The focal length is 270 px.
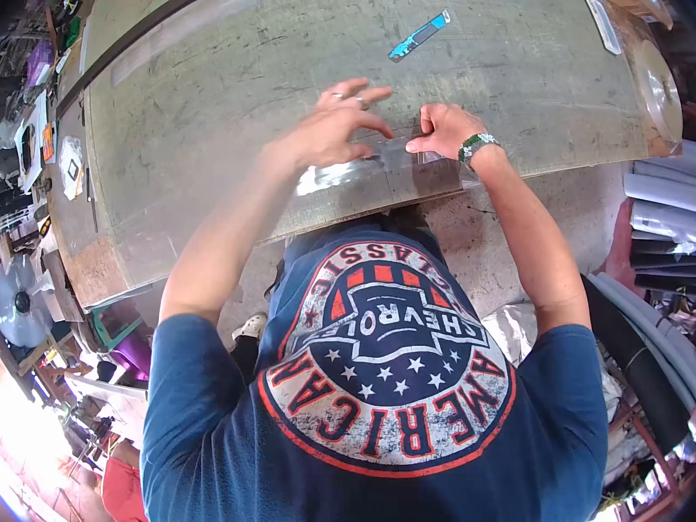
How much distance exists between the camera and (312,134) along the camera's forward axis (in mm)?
279

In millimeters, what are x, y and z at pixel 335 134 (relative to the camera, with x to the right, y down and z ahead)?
(-14, -147, 288)

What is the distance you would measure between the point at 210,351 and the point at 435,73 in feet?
1.689

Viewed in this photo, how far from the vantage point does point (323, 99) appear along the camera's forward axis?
314 millimetres

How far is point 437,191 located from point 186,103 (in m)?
0.486

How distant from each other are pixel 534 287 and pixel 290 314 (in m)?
0.307

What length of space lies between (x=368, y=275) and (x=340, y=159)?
147 mm

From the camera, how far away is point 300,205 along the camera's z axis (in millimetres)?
433

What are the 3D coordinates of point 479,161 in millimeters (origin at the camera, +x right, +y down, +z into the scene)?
(163, -123, 287)

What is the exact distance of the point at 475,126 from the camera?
0.302m

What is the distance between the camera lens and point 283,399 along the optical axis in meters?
0.178

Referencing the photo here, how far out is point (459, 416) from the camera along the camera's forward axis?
0.146 metres

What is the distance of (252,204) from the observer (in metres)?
0.275

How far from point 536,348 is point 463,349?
0.421 ft

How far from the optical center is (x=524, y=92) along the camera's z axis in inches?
13.78

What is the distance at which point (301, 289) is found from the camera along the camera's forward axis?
0.333 metres

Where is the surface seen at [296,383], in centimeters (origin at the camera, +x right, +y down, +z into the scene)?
(-3.9, 9.4, 18.8)
